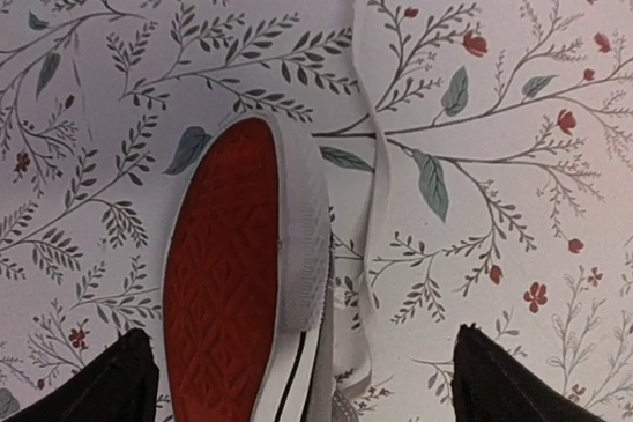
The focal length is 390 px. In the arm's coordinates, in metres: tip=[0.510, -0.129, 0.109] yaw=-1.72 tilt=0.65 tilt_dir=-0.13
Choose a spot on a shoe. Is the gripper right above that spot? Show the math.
Shoe: at (248, 266)
Where the gripper would land: (305, 329)
Gap right in the picture ≈ -0.020 m
Gap up in the picture ≈ 0.020 m
Picture right, in the arm's axes = (cos(yaw), sin(yaw)) = (cos(-1.72), sin(-1.72)) = (-0.149, -0.989)
Picture up, in the arm's axes = (-sin(yaw), cos(yaw)) = (0.989, -0.149)
Move = gap right × picture right + gap up × picture up = -0.020 × (-0.149, -0.989) + 0.020 × (0.989, -0.149) = (0.023, 0.017) m
Target = tip + move = (0.510, -0.129) + (0.023, 0.017) = (0.533, -0.112) m
Distance to move = √(0.023² + 0.017²) = 0.029 m
Lined up (within 0.02 m)? 0.029 ≥ 0.02, so no
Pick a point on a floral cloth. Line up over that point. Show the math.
Floral cloth: at (179, 9)
Where the gripper would land: (305, 329)
Gap right in the picture ≈ -0.076 m
Gap up in the picture ≈ 0.163 m
Picture right, in the arm's axes = (cos(yaw), sin(yaw)) = (cos(-1.72), sin(-1.72)) = (-0.149, -0.989)
Picture up, in the arm's axes = (-sin(yaw), cos(yaw)) = (0.989, -0.149)
Move = gap right × picture right + gap up × picture up = -0.076 × (-0.149, -0.989) + 0.163 × (0.989, -0.149) = (0.173, 0.051) m
Target = tip + move = (0.510, -0.129) + (0.173, 0.051) = (0.683, -0.078) m
Distance to move = √(0.173² + 0.051²) = 0.180 m
Lined up before the move (within 0.02 m)? 0.180 ≥ 0.02, so no
